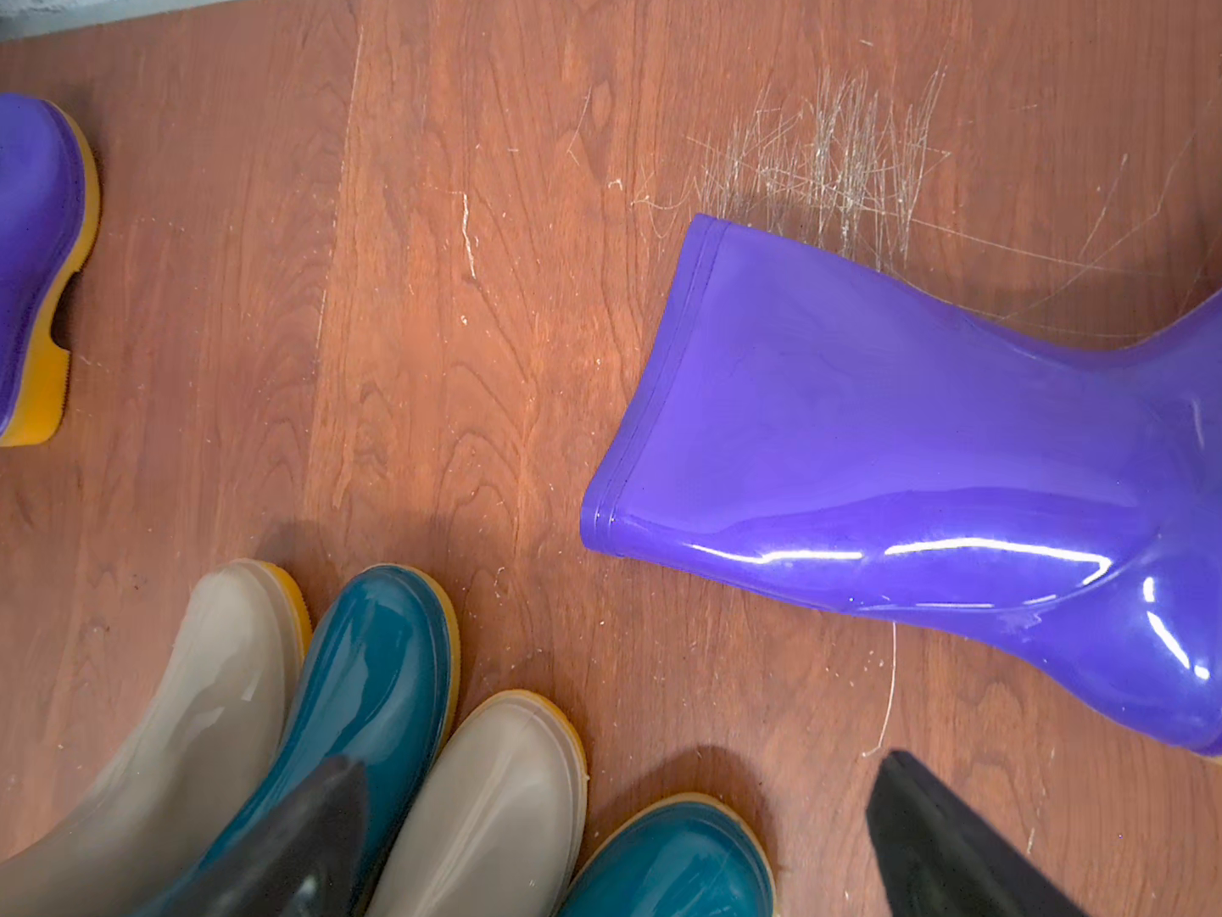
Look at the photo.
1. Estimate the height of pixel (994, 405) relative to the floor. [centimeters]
Approx. 5.0cm
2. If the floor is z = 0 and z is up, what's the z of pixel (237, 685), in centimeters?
Approx. 3.8cm
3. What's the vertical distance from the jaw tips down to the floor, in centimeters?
Approx. 20.1cm
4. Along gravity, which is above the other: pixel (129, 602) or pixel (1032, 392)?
Pixel (1032, 392)
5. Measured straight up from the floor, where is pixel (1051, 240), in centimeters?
Approx. 0.0cm
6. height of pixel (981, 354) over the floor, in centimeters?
Approx. 4.4cm
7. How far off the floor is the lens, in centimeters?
Approx. 29.8cm
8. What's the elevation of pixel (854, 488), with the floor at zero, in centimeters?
Approx. 5.0cm
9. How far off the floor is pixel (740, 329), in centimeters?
Approx. 3.4cm
